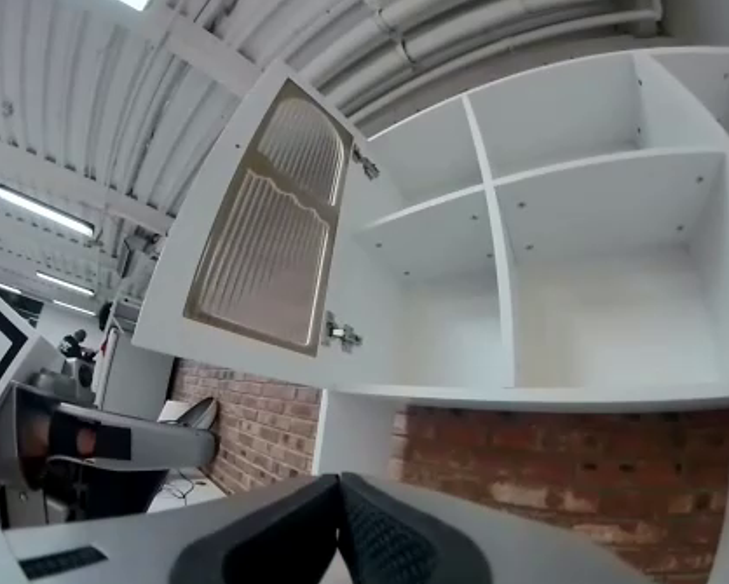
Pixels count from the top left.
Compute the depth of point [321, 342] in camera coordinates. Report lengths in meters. 0.426 meters.
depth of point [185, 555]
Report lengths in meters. 0.031 meters.
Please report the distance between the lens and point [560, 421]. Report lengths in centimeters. 42.9 centimeters.
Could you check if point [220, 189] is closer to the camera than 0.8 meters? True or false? True.
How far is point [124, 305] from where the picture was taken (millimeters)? 2040 millimeters.
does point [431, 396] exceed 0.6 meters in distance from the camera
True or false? False.
